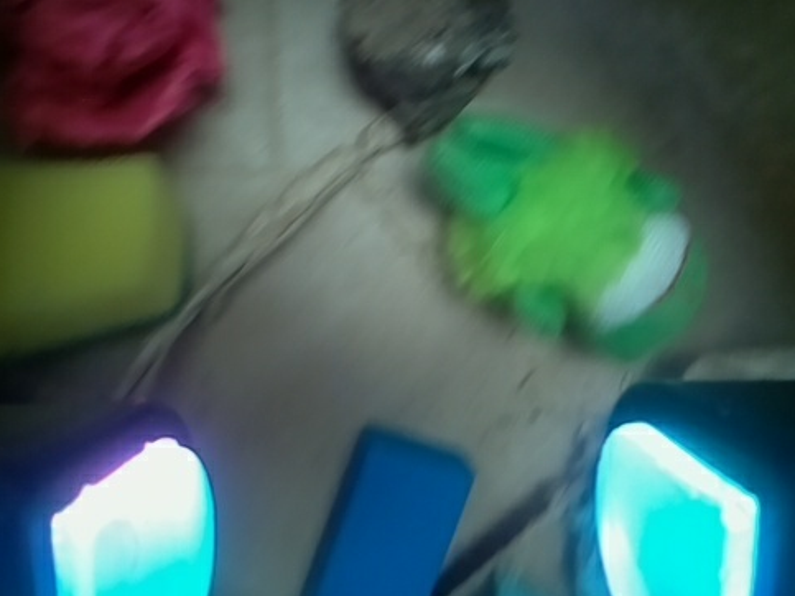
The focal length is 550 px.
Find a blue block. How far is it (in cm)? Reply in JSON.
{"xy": [405, 488], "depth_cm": 13.2}
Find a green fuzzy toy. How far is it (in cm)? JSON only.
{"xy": [567, 236], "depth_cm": 11.4}
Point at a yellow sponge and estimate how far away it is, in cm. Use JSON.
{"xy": [13, 257], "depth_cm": 9.8}
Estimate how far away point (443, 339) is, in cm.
14.6
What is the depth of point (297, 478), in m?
0.14
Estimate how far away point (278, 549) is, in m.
0.14
